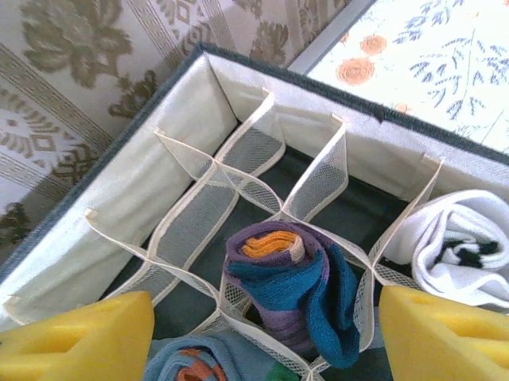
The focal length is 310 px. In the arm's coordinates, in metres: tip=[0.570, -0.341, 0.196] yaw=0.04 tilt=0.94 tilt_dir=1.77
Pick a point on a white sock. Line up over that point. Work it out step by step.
White sock: at (457, 246)
Going straight down, the gripper lands at: (300, 323)
Offset right in the image ≈ 0.088 m
Offset up in the image ≈ 0.034 m
Image right, in the arm's axes = (cos(yaw), sin(yaw)) = (cos(0.04), sin(0.04)) = (0.999, 0.040)
Image up, in the arm's axes = (-sin(yaw), cos(yaw)) = (-0.040, 0.999)
Move = offset right × image right + offset up × image up = 0.088 × (0.999, 0.040) + 0.034 × (-0.040, 0.999) = (0.087, 0.037) m
Goal = tip + move = (0.570, -0.341) + (0.087, 0.037) = (0.657, -0.304) m
Length of the move = √(0.087² + 0.037²) = 0.095 m
Lined up already (within 0.02 m)? 0.095 ≥ 0.02, so no
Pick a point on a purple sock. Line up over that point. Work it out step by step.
Purple sock: at (278, 279)
Going straight down, the gripper lands at: (300, 323)
Offset right in the image ≈ -0.005 m
Offset up in the image ≈ 0.019 m
Image right, in the arm's axes = (cos(yaw), sin(yaw)) = (cos(0.04), sin(0.04)) = (0.999, 0.040)
Image up, in the arm's axes = (-sin(yaw), cos(yaw)) = (-0.040, 0.999)
Move = offset right × image right + offset up × image up = -0.005 × (0.999, 0.040) + 0.019 × (-0.040, 0.999) = (-0.006, 0.019) m
Goal = tip + move = (0.570, -0.341) + (-0.006, 0.019) = (0.564, -0.322) m
Length of the move = √((-0.006)² + 0.019²) = 0.01992 m
Lined up already (within 0.02 m)? 0.01992 < 0.02, so yes
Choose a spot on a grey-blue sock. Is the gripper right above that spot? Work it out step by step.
Grey-blue sock: at (199, 360)
Going straight down, the gripper lands at: (300, 323)
Offset right in the image ≈ -0.055 m
Offset up in the image ≈ -0.019 m
Image right, in the arm's axes = (cos(yaw), sin(yaw)) = (cos(0.04), sin(0.04)) = (0.999, 0.040)
Image up, in the arm's axes = (-sin(yaw), cos(yaw)) = (-0.040, 0.999)
Move = offset right × image right + offset up × image up = -0.055 × (0.999, 0.040) + (-0.019) × (-0.040, 0.999) = (-0.054, -0.021) m
Goal = tip + move = (0.570, -0.341) + (-0.054, -0.021) = (0.516, -0.362) m
Length of the move = √((-0.054)² + (-0.021)²) = 0.058 m
Lined up (within 0.02 m)? 0.058 ≥ 0.02, so no
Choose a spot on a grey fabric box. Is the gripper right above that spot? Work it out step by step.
Grey fabric box: at (118, 183)
Going straight down, the gripper lands at: (300, 323)
Offset right in the image ≈ -0.125 m
Offset up in the image ≈ 0.098 m
Image right, in the arm's axes = (cos(yaw), sin(yaw)) = (cos(0.04), sin(0.04)) = (0.999, 0.040)
Image up, in the arm's axes = (-sin(yaw), cos(yaw)) = (-0.040, 0.999)
Move = offset right × image right + offset up × image up = -0.125 × (0.999, 0.040) + 0.098 × (-0.040, 0.999) = (-0.129, 0.093) m
Goal = tip + move = (0.570, -0.341) + (-0.129, 0.093) = (0.441, -0.248) m
Length of the move = √((-0.129)² + 0.093²) = 0.159 m
Lined up (within 0.02 m)? 0.159 ≥ 0.02, so no
